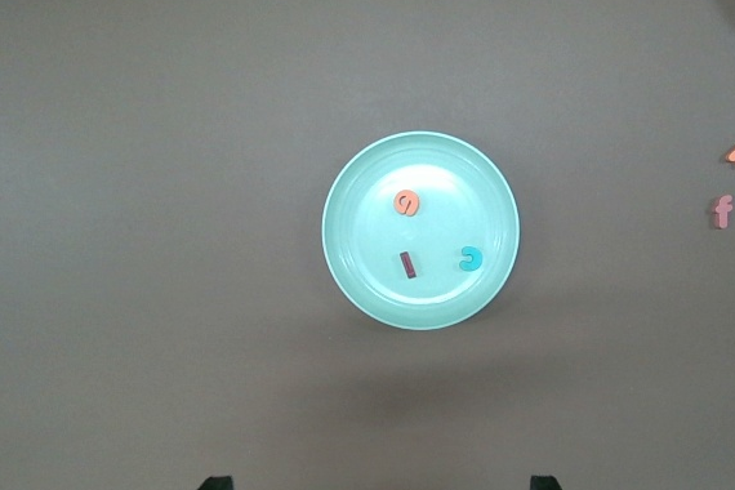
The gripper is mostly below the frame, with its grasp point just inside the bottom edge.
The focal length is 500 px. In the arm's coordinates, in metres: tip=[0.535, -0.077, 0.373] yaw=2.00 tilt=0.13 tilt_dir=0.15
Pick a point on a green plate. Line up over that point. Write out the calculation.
Green plate: at (424, 267)
Going straight down, the gripper lands at: (417, 282)
Gap right in the picture ≈ 0.007 m
Gap up in the picture ≈ 0.015 m
Picture right, in the arm's axes = (cos(yaw), sin(yaw)) = (cos(2.00), sin(2.00)) = (-0.416, 0.909)
Picture up, in the arm's axes = (-sin(yaw), cos(yaw)) = (-0.909, -0.416)
Move = gap right × picture right + gap up × picture up = 0.007 × (-0.416, 0.909) + 0.015 × (-0.909, -0.416) = (-0.017, 0.000) m
Target = tip + move = (0.535, -0.077) + (-0.017, 0.000) = (0.518, -0.077) m
Length of the move = √((-0.017)² + 0.000²) = 0.017 m
Lined up already (within 0.02 m)? 0.017 < 0.02, so yes
